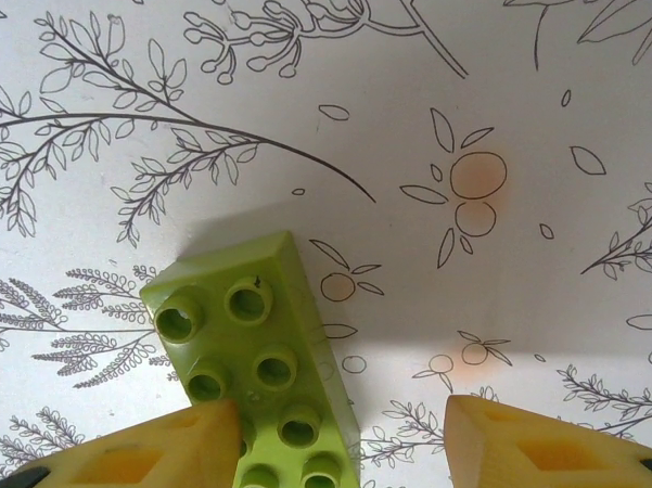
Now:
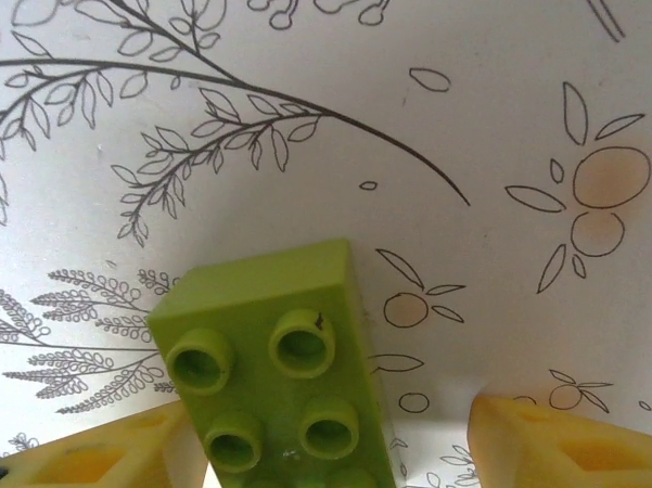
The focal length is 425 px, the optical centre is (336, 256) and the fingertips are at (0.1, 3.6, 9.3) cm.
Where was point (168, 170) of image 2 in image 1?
[152, 189]
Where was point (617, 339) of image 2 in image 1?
[507, 303]
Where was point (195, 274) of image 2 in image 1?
[174, 265]
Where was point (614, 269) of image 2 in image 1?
[493, 246]
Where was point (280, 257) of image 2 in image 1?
[237, 248]
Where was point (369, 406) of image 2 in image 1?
[303, 348]
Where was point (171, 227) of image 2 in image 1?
[156, 231]
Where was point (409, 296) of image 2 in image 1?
[339, 275]
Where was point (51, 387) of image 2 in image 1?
[69, 366]
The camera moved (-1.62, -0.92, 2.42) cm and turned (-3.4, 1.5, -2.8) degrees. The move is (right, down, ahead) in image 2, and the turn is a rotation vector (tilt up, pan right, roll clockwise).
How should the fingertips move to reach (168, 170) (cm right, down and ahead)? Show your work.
Match in image 1: (152, 189)
Lens distortion: small
With the camera's turn undone = (152, 189) rotated by (3.4, -1.5, 2.8) degrees = (141, 152)
Disparity in x = 141 - 168 = -27 px
Pixels from centre = 141 - 336 = -195 px
Depth = (focal length * move right - pixels from centre * move ahead) / disparity = (425 * (-1.62) - (-195) * 2.42) / (-27) = (-688.5 - (-471.9)) / (-27) = -216.6 / (-27) = 8.0 cm
Right of the camera = (x - centre x) * depth / focal length = (168 - 336) * 8.0 / 425 = -3.2 cm
Down from the camera = (y - centre y) * depth / focal length = (170 - 256) * 8.0 / 425 = -1.6 cm
Offset = (right, down, depth) - fingertips = (-3.2, -1.6, 8.0) - (0.1, 3.6, 9.3) = (-3.3, -5.2, -1.3) cm
Is that point where the fingertips would close? no
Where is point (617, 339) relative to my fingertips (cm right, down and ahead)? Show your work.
Match in image 1: (507, 303)
Lens distortion: small
With the camera's turn undone = (507, 303) rotated by (3.4, -1.5, 2.8) degrees = (491, 285)
Disparity in x = 491 - 617 = -126 px
Pixels from centre = 491 - 336 = 155 px
Depth = (focal length * move right - pixels from centre * move ahead) / disparity = (425 * (-1.62) - 155 * 2.42) / (-126) = (-688.5 - 375.1) / (-126) = -1063.6 / (-126) = 8.4 cm
Right of the camera ~ 5.7 cm
Down from the camera ~ 1.7 cm
Offset = (right, down, depth) - fingertips = (5.7, 1.7, 8.4) - (0.1, 3.6, 9.3) = (5.6, -1.9, -0.9) cm
Is that point where the fingertips would close? no
